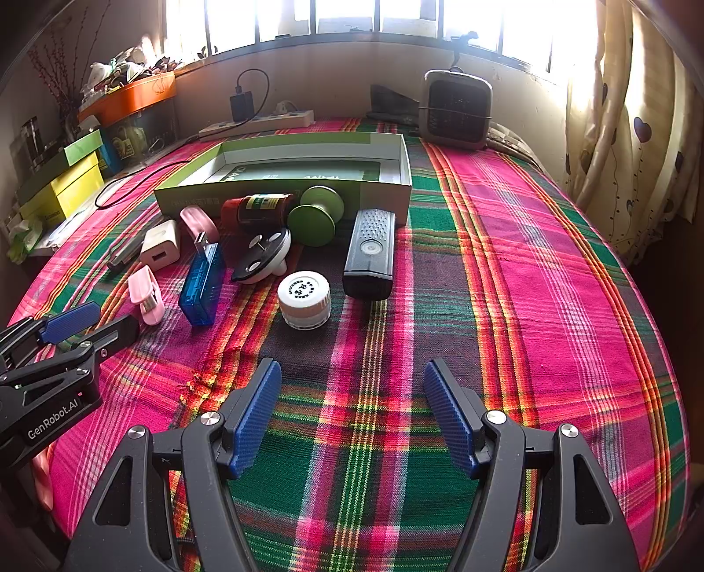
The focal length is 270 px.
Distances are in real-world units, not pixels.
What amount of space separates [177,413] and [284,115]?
558 mm

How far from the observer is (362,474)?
92 mm

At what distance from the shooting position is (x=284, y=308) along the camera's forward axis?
5.21 inches

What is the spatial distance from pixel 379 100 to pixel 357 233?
0.497 meters

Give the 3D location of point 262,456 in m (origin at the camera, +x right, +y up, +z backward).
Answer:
(-0.037, -0.068, -0.096)

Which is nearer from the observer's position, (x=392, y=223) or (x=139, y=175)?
(x=392, y=223)

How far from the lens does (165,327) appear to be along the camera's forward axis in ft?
0.456

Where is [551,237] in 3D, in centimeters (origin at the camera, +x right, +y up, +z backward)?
(19.4, 5.6, -20.4)

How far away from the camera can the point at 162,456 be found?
2.20 inches

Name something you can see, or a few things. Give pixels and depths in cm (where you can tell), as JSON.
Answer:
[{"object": "white jar", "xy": [305, 299], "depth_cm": 13.0}, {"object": "green disc", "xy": [315, 216], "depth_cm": 16.8}, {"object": "open green box", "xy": [381, 196], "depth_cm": 18.9}, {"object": "black remote", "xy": [370, 253], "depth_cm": 14.8}, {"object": "curtain", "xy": [625, 115]}, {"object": "small heater", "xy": [456, 110], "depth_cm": 32.3}]

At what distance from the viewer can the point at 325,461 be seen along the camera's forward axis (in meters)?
0.096

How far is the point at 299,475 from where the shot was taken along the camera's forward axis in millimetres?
91

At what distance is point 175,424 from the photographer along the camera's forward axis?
0.100m

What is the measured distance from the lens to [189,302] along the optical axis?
12.9 cm

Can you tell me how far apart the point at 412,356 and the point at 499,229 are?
15.5 cm

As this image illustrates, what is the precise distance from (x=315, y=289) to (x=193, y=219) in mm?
127

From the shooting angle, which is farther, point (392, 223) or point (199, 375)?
point (392, 223)

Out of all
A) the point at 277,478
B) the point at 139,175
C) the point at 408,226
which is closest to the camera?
the point at 277,478
